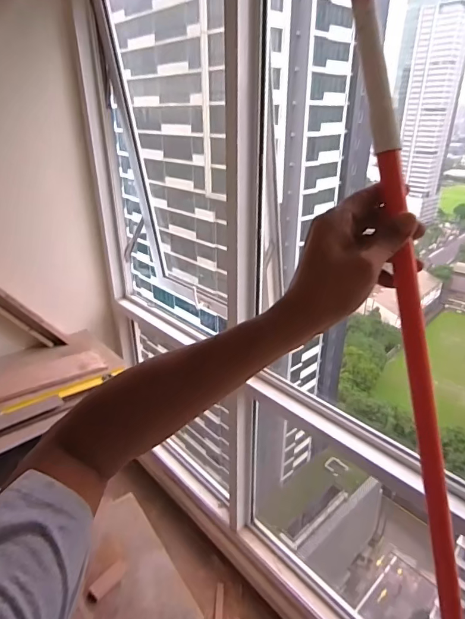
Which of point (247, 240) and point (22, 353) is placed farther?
point (22, 353)

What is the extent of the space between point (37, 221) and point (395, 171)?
69.95 inches

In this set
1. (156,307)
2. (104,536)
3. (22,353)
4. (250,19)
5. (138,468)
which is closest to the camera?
(250,19)

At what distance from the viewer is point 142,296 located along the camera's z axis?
1876mm

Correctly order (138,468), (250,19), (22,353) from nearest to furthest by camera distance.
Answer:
(250,19) → (22,353) → (138,468)

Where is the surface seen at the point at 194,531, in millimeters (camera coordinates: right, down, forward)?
(-192, 1114, 2022)

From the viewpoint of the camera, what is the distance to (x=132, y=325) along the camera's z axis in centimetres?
190.5

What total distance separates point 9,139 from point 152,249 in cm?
69.3

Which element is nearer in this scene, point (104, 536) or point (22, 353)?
point (104, 536)

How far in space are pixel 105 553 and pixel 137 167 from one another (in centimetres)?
138.7

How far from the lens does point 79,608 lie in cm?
113.7

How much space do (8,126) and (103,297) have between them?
0.784m

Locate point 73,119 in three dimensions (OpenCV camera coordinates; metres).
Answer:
(-0.622, -0.746, 1.577)

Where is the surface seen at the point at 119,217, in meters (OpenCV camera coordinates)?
(-0.473, -0.386, 1.693)

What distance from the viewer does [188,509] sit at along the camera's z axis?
1928 mm

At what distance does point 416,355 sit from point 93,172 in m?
1.550

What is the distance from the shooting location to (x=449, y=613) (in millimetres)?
384

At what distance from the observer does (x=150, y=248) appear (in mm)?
1803

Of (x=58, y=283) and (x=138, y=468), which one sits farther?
(x=138, y=468)

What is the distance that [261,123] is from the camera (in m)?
0.982

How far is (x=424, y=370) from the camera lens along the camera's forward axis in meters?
0.359

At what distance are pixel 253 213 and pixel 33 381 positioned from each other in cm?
102.2

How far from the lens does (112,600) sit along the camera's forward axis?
45.28 inches
